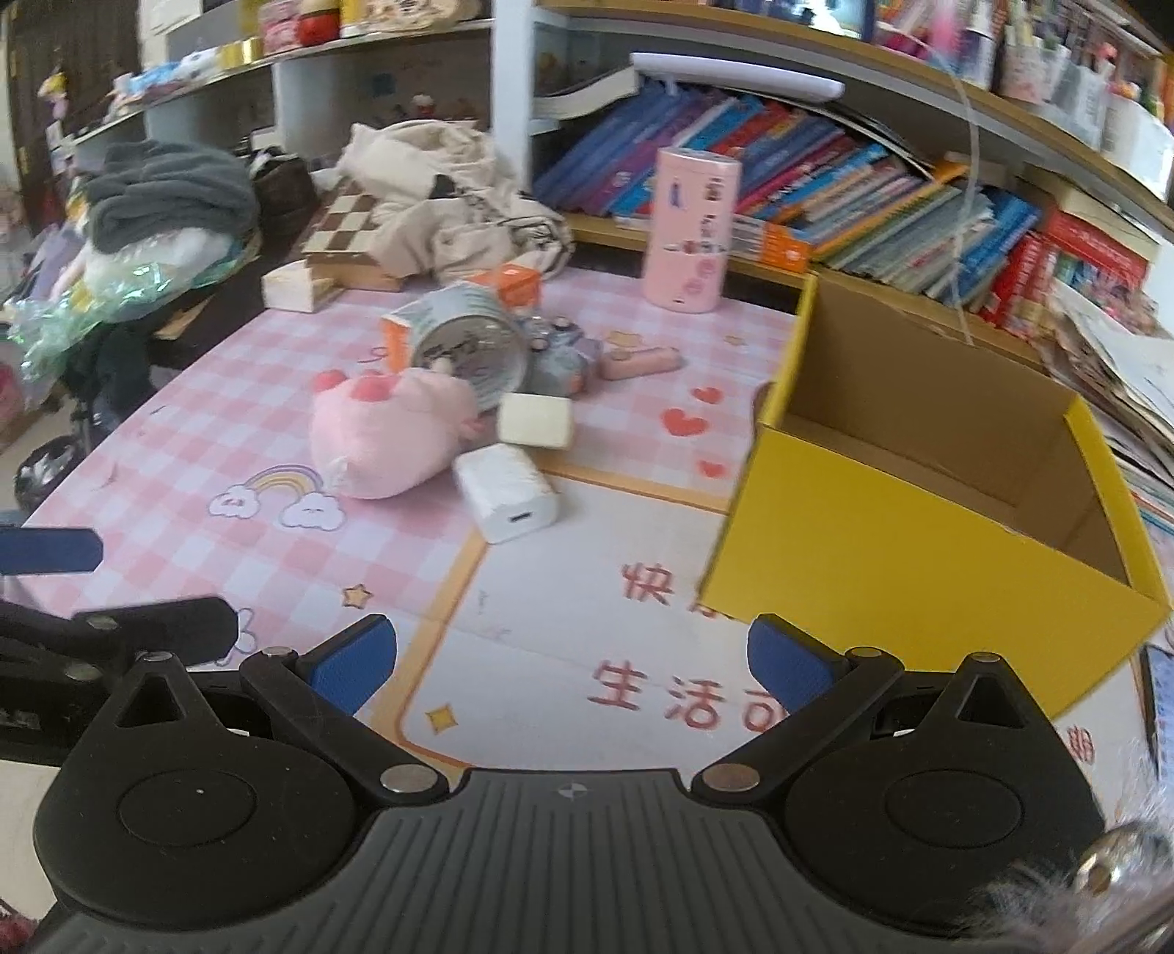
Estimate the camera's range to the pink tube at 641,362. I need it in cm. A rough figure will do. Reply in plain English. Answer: Measured from the camera, the pink tube at 641,362 is 44 cm away.
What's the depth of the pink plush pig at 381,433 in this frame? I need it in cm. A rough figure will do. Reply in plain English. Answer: The camera is separated from the pink plush pig at 381,433 by 28 cm.
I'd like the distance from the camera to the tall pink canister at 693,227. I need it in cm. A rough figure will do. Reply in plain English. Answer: From the viewpoint of this photo, the tall pink canister at 693,227 is 48 cm away.
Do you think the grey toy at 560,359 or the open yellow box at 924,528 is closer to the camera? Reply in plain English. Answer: In the depth comparison of the grey toy at 560,359 and the open yellow box at 924,528, the closer one is the open yellow box.
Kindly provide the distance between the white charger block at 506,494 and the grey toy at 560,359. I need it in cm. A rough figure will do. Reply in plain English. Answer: The grey toy at 560,359 lies at a distance from the white charger block at 506,494 of about 13 cm.
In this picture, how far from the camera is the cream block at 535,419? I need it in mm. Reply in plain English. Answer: The cream block at 535,419 appears at a camera distance of 323 mm.
